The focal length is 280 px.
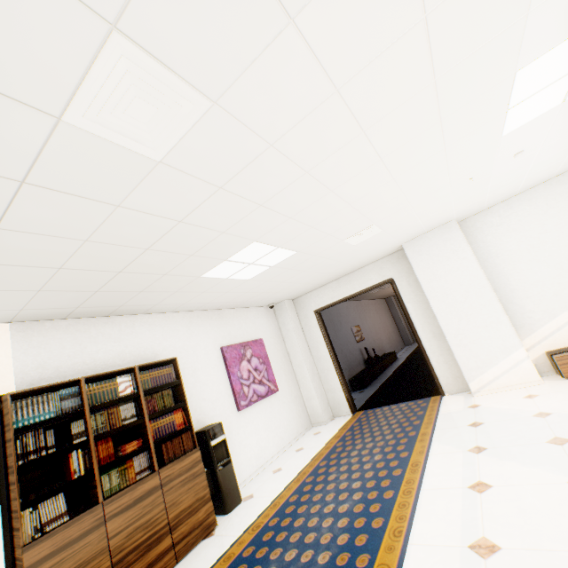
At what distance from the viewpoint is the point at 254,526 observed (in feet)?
10.7

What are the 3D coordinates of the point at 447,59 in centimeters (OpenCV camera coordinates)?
(98, -134, 170)

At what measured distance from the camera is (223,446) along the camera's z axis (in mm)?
4242

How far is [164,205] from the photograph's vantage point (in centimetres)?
210

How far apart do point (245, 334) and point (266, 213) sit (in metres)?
3.85

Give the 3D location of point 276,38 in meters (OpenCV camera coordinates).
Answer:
(-0.03, -1.10, 1.27)

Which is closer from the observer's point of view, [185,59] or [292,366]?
[185,59]

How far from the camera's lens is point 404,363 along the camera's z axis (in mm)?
10836

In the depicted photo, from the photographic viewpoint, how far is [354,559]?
2.29 meters

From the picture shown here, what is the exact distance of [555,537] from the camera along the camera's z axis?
1902 millimetres

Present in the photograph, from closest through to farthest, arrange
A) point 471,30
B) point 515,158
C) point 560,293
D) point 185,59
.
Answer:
point 185,59 < point 471,30 < point 515,158 < point 560,293

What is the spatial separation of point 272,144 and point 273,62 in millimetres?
529

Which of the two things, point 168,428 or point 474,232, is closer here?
point 168,428

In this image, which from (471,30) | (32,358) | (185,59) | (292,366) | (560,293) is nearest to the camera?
(185,59)

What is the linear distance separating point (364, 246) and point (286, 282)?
160 centimetres

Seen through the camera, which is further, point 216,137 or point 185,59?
point 216,137

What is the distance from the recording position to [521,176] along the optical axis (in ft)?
13.6

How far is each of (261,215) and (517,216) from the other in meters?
4.95

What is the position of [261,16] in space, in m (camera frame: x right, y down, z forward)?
(-0.09, -1.10, 1.17)

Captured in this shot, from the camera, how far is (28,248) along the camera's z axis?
2061 millimetres

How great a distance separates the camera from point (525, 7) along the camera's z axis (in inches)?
60.6

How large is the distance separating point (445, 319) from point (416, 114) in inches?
164

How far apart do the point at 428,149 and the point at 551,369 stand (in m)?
4.62
